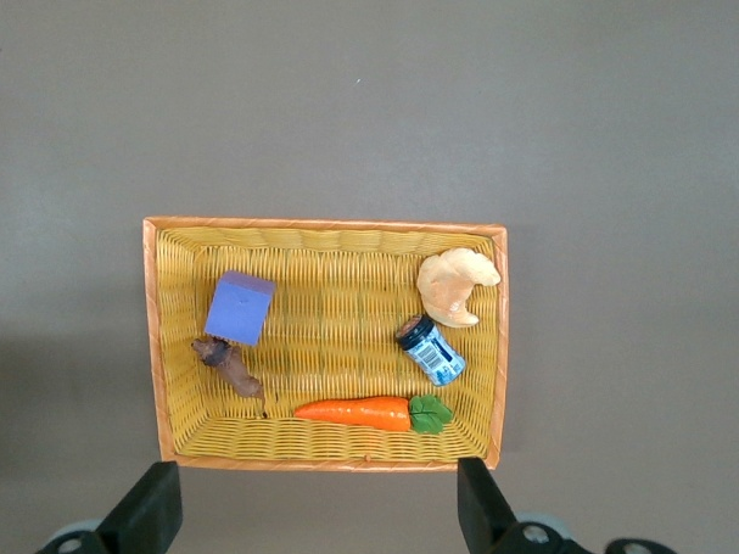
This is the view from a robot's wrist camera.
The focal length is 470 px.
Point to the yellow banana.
I can't spot any yellow banana.
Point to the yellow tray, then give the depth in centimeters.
(326, 225), 50cm
